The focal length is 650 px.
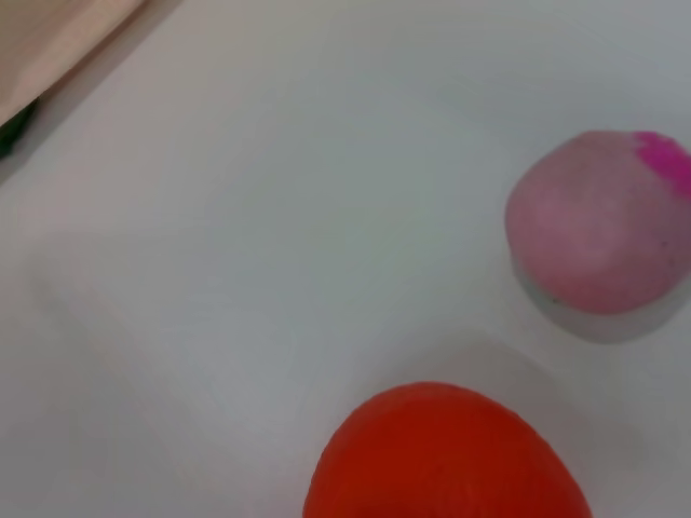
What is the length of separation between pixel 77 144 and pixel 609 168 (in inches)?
8.47

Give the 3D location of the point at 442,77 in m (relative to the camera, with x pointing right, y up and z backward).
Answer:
(0.039, 0.080, -0.286)

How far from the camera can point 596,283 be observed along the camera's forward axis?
8.27 inches

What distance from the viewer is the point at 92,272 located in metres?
0.262

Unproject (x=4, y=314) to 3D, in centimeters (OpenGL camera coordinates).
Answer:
(-13.6, -2.1, -25.8)

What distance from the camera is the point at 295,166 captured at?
274 millimetres

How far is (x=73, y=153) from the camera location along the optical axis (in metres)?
0.283

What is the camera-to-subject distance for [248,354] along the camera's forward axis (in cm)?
24.5

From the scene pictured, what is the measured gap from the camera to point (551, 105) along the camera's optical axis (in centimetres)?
27.7

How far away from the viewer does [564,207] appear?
21.2 centimetres

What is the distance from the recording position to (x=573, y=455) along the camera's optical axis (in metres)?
0.225

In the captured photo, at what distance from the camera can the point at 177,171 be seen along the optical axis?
0.276m

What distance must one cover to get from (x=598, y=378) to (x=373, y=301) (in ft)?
0.280

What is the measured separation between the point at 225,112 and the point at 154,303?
89 mm

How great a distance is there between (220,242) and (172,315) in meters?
0.035

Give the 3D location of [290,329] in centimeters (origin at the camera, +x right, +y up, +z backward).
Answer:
(-2.3, -2.6, -24.7)

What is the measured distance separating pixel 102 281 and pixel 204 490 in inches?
3.62

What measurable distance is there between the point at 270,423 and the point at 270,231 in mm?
76
